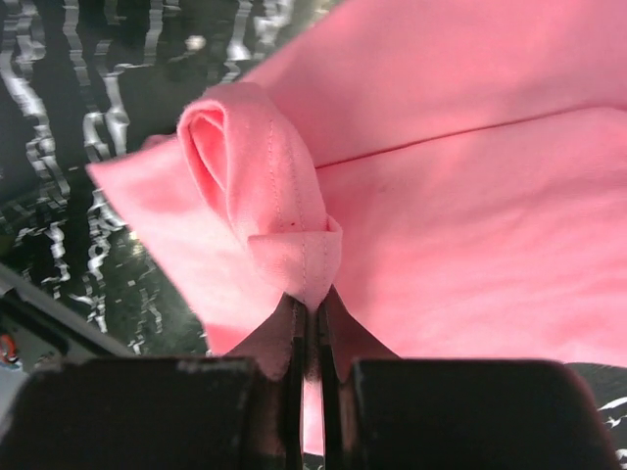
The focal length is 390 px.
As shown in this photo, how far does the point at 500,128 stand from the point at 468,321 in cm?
9.2

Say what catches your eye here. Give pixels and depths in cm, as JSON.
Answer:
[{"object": "pink shirt", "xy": [294, 245], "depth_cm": 11.1}]

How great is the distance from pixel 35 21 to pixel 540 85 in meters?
0.227

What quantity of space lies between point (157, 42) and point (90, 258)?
17.0 cm

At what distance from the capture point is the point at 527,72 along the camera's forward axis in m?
0.130

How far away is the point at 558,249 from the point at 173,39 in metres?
0.185

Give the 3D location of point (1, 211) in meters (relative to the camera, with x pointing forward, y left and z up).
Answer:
(0.280, 0.233, 0.020)

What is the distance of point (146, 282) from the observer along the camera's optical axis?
0.866 feet

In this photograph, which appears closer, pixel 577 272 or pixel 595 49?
pixel 595 49

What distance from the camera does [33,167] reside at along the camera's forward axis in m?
0.242

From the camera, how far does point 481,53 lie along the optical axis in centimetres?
13.0

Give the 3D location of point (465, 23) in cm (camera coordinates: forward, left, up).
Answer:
(12.7, -5.0, 7.2)

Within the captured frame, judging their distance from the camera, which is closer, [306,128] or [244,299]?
[306,128]

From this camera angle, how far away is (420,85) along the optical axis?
0.465 ft

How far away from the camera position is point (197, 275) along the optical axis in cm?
20.4

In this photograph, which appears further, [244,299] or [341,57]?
[244,299]

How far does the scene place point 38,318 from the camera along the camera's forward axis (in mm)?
346

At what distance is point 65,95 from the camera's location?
203 mm
